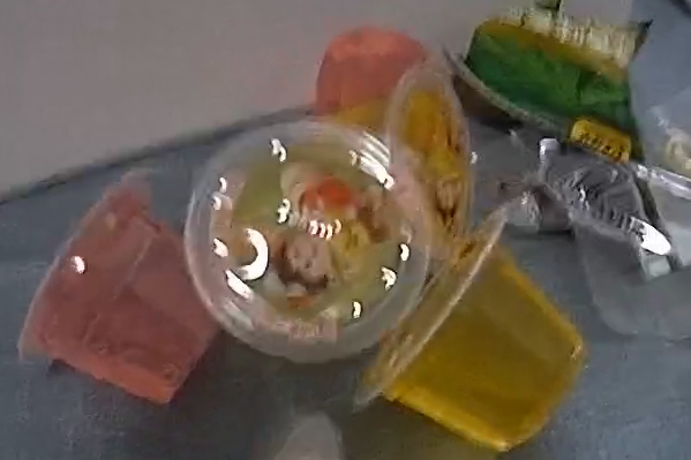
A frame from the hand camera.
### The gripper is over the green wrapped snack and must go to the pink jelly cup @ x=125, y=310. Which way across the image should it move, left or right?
left

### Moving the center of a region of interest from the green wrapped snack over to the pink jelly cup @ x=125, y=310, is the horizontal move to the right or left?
left

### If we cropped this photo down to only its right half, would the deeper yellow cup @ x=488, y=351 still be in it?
yes

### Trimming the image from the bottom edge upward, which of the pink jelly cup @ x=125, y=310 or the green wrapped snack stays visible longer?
the green wrapped snack

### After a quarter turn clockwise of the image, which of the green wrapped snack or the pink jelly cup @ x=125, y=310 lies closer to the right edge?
the green wrapped snack

